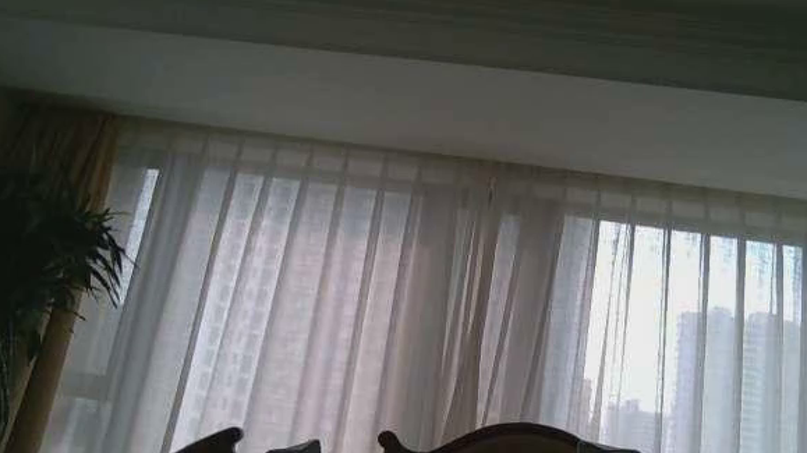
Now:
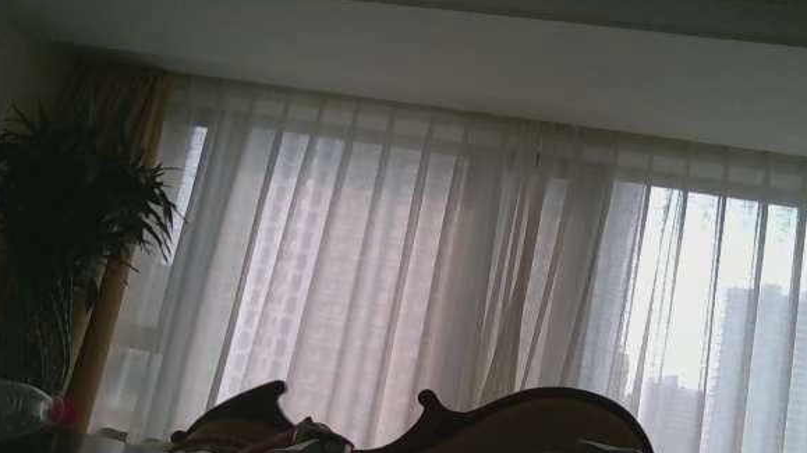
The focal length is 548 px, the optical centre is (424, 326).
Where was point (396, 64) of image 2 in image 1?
[348, 107]
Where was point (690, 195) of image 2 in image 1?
[637, 229]
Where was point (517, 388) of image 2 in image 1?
[479, 424]
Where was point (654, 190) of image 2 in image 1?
[603, 224]
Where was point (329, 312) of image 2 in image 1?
[287, 353]
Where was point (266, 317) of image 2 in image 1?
[224, 356]
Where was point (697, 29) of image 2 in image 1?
[633, 76]
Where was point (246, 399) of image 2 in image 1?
[200, 448]
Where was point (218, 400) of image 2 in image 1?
[172, 448]
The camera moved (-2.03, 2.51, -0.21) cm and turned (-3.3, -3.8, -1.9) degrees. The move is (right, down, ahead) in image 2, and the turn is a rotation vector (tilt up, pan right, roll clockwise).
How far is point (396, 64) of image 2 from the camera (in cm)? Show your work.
In image 1: (348, 107)
Lens distortion: small
With the camera's turn undone = (348, 107) rotated by (3.3, 3.8, 1.9) degrees = (391, 69)
Disparity in x = 391 - 396 = -5 px, too small to triangulate
Estimated depth ≈ 222.9 cm
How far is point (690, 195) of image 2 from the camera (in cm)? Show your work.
In image 1: (637, 229)
Lens distortion: small
With the camera's turn undone = (637, 229) rotated by (3.3, 3.8, 1.9) degrees = (687, 201)
Disparity in y = 201 - 195 = 6 px, too small to triangulate
Estimated depth ≈ 253.3 cm
